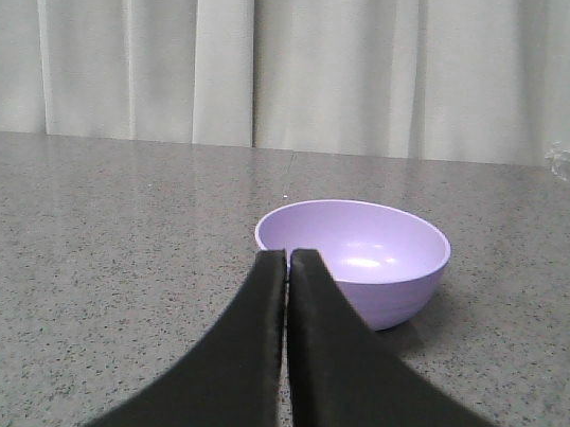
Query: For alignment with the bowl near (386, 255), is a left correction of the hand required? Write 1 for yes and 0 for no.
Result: 0
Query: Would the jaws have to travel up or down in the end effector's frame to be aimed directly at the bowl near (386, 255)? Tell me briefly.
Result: Move down.
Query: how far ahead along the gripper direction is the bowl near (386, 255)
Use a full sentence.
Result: Counting only the direction the gripper points, the bowl near (386, 255) is ahead of the jaw tips by 25.2 cm.
